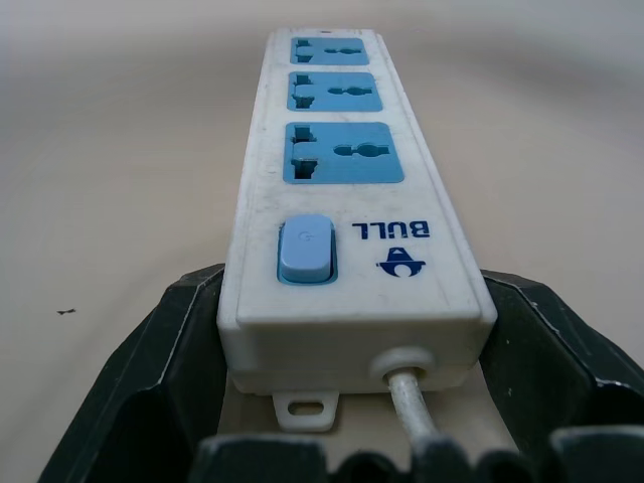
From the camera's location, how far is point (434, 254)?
0.268 feet

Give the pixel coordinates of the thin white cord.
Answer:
(413, 403)

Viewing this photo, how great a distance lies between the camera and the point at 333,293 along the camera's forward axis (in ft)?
0.24

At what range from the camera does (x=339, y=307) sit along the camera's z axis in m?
0.07

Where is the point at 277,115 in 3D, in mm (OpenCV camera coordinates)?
(-13, -40, 127)

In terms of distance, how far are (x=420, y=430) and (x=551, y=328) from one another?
0.099ft

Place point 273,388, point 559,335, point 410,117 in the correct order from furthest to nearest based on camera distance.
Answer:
point 410,117 → point 273,388 → point 559,335

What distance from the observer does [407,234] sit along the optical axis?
0.281ft

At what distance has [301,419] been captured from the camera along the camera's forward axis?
91 millimetres

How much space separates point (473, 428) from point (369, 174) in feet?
0.21

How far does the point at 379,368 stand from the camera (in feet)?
0.27

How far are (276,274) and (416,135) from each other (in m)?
0.07

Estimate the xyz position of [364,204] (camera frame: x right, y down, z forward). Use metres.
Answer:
(0.011, -0.008, 0.093)

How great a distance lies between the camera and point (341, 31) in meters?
0.19

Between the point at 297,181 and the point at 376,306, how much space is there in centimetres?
4.1

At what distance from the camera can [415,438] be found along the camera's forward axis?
7.3cm

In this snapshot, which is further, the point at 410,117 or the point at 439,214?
the point at 410,117
